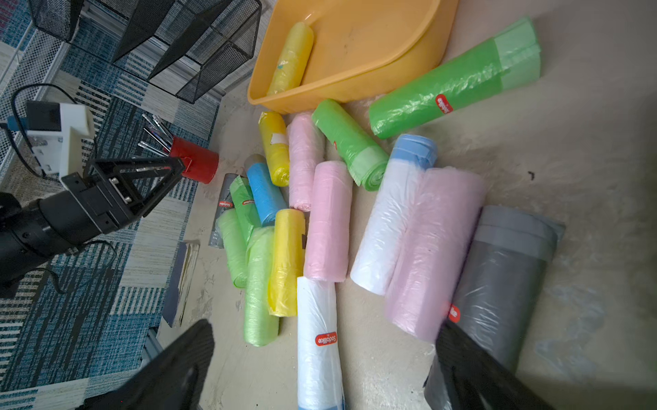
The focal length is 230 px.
Query: Please tell me if, in the camera image, the end effector must shift up or down to be aimed at the white roll at 320,373.
Result: down
Query: you're the gripper. is the pale green roll at 261,325 less than 500 millimetres from your fingertips? Answer yes or no.
Result: Yes
Query: Relative to my fingertips, how far to the side is the white roll at 320,373 in mm? A rough figure will do. Count right as positive.
Result: -5
Query: For this frame, decide whether the end effector is aligned with the yellow roll at 291,221 to within 40 millimetres. Answer yes or no.
Result: No
